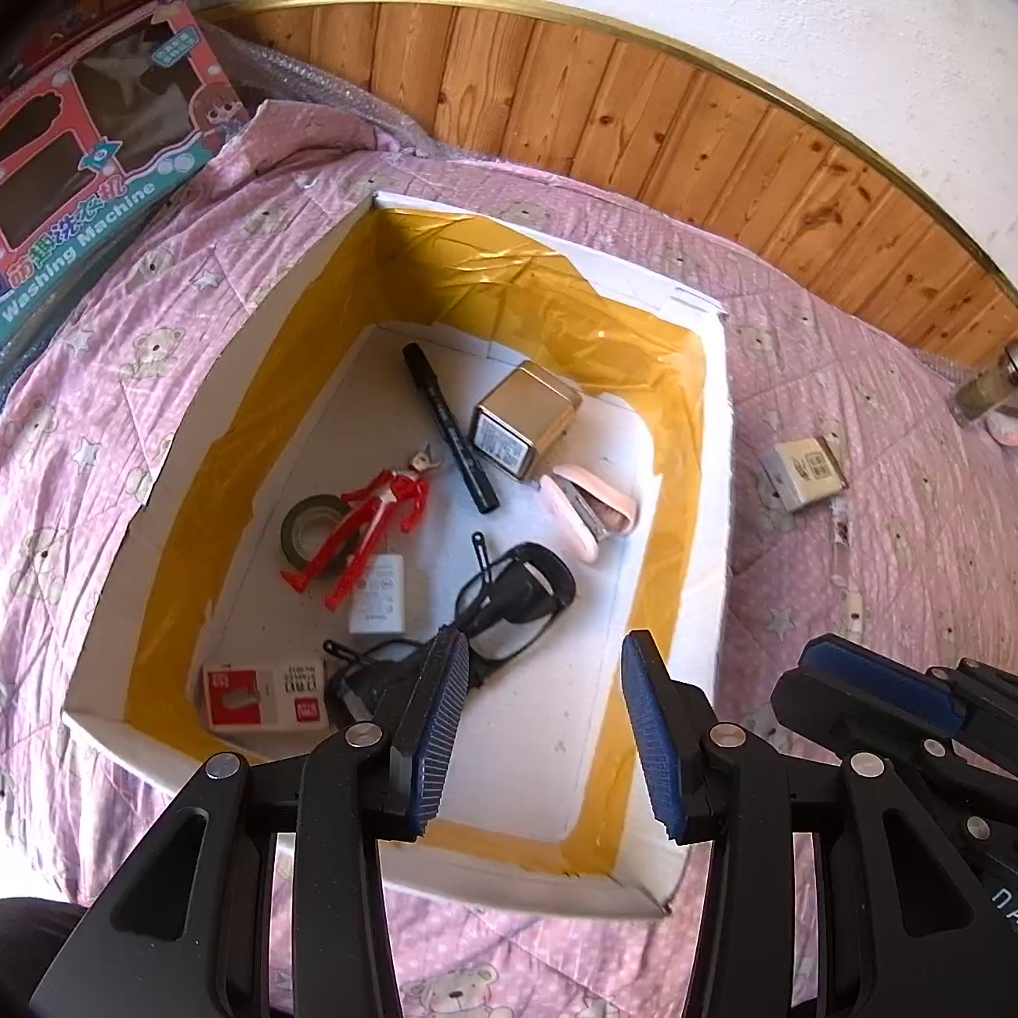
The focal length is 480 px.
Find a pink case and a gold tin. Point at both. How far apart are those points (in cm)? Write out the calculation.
Pink case: at (591, 510), depth ≈ 29.2 cm
Gold tin: at (525, 419), depth ≈ 27.4 cm
Difference across the image ≈ 6.5 cm
Depth difference = 29.2 - 27.4 = 1.8 cm
Distance = √(difference across the image² + depth difference²) = √(6.5² + 1.8²) = 6.7 cm
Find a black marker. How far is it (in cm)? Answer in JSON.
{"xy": [446, 428], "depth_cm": 29.7}
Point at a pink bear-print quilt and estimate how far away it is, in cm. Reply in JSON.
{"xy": [897, 564], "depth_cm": 37.5}
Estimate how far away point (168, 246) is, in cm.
31.0
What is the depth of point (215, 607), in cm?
21.3
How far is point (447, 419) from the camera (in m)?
0.298
